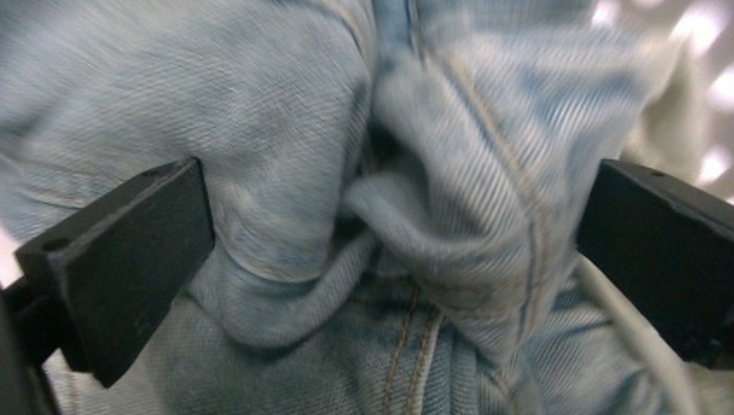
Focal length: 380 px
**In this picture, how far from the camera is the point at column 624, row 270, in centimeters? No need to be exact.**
8 cm

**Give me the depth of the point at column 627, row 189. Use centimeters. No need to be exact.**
7 cm

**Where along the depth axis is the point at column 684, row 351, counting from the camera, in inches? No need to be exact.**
3 in

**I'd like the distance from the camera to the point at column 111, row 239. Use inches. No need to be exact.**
2 in

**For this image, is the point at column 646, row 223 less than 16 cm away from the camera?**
yes

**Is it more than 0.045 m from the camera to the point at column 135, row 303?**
yes

